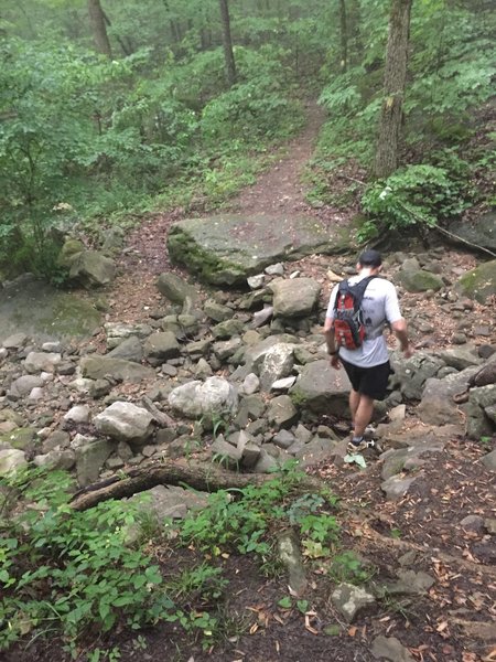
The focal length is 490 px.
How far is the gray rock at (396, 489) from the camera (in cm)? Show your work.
Opposite edges: (384, 495), (414, 477)
Physical span ≈ 28.5 cm
Span in pixels = sqrt((414 - 384)^2 + (495 - 477)^2) = 35 px
Depth = focal length * physical span / span in pixels = 490 * 28.5 / 35 = 399.0 cm
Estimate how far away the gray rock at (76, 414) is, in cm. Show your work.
Opposite edges: (64, 415), (90, 415)
Physical span ≈ 33.0 cm
Span in pixels = 90 - 64 = 26 px
Depth = focal length * physical span / span in pixels = 490 * 33.0 / 26 = 621.9 cm
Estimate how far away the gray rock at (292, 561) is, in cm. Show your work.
Opposite edges: (283, 533), (302, 596)
Physical span ≈ 39.2 cm
Span in pixels = sqrt((302 - 283)^2 + (596 - 533)^2) = 66 px
Depth = focal length * physical span / span in pixels = 490 * 39.2 / 66 = 291.0 cm
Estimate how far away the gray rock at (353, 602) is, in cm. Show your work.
Opposite edges: (340, 616), (372, 593)
Physical span ≈ 21.5 cm
Span in pixels = sqrt((372 - 340)^2 + (616 - 593)^2) = 39 px
Depth = focal length * physical span / span in pixels = 490 * 21.5 / 39 = 270.1 cm
